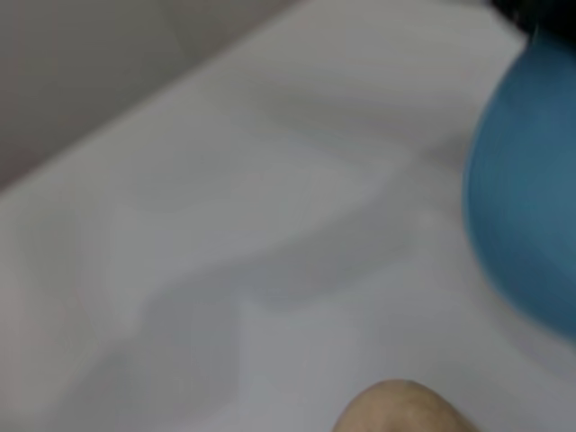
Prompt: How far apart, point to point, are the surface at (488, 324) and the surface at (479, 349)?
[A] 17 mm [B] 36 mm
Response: [A] 17 mm

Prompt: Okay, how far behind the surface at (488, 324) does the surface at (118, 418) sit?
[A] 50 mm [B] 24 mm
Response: [A] 50 mm

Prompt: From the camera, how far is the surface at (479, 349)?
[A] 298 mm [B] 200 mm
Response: [A] 298 mm

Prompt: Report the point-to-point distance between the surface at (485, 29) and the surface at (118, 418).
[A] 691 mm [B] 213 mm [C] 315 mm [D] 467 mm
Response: [D] 467 mm

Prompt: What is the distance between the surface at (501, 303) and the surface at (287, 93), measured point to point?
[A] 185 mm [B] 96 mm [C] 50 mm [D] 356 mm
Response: [D] 356 mm

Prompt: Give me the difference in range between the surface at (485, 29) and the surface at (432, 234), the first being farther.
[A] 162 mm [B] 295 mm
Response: [A] 162 mm

